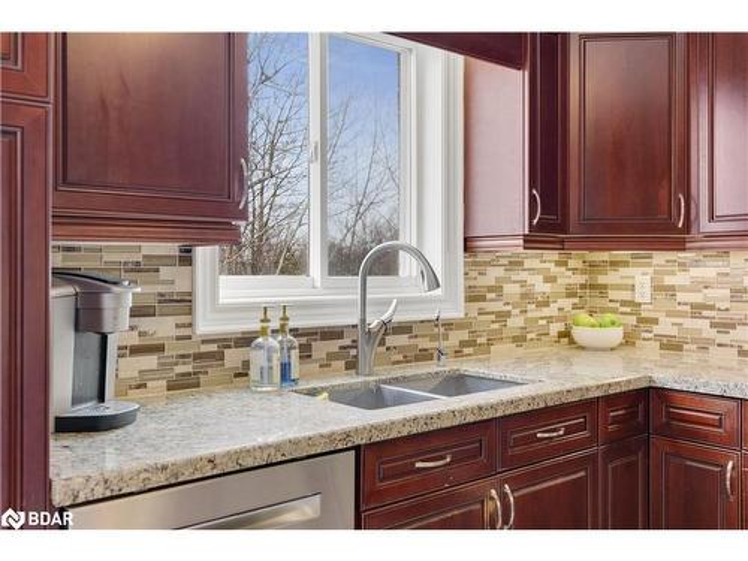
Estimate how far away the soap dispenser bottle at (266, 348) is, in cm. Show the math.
Edge pixels: (264, 306), (264, 391)
True span ≈ 24.1 cm
Span in the image = 391 − 306 = 85 px
Focal length ≈ 720 px
Distance = focal length × true span / span in the image = 720 × 24.1 / 85 = 204.1 cm
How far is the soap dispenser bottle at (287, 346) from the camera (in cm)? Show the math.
Edge pixels: (285, 305), (291, 386)
True span ≈ 23.8 cm
Span in the image = √((291 − 285)² + (386 − 305)²) = 81 px
Distance = focal length × true span / span in the image = 720 × 23.8 / 81 = 211.6 cm
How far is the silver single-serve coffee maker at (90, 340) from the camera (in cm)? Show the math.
Edge pixels: (95, 273), (95, 432)
True span ≈ 33.6 cm
Span in the image = 432 − 273 = 159 px
Distance = focal length × true span / span in the image = 720 × 33.6 / 159 = 152.2 cm
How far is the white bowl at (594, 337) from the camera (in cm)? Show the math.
Edge pixels: (571, 335), (624, 336)
True span ≈ 22.1 cm
Span in the image = √((624 − 571)² + (336 − 335)²) = 53 px
Distance = focal length × true span / span in the image = 720 × 22.1 / 53 = 300.2 cm
